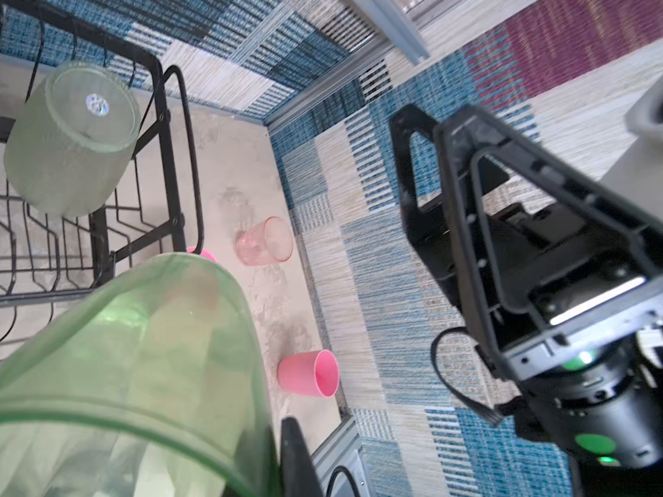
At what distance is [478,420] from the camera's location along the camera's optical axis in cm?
69.1

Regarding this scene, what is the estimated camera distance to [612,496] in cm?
21.3

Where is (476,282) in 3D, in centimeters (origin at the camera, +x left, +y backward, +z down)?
(-5.1, -13.0, 1.2)

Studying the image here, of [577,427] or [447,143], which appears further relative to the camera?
[577,427]

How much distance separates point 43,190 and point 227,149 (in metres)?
0.514

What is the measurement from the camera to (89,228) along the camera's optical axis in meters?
0.379

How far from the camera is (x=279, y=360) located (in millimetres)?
663

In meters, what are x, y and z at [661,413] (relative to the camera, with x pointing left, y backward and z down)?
(-0.170, -0.209, 0.082)

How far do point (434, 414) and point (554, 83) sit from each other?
0.598 meters

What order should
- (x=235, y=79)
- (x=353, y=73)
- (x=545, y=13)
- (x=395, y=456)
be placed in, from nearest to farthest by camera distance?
(x=545, y=13) < (x=235, y=79) < (x=353, y=73) < (x=395, y=456)

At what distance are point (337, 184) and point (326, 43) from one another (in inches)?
10.77

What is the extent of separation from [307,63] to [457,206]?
2.192 ft

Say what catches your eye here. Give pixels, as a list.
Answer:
- translucent green plastic cup (76,396)

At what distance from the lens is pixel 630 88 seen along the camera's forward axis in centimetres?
54.4

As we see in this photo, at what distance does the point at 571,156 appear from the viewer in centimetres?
58.2

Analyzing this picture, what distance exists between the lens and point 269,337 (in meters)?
0.655

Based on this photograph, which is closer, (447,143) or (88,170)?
(447,143)

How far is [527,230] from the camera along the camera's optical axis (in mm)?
179
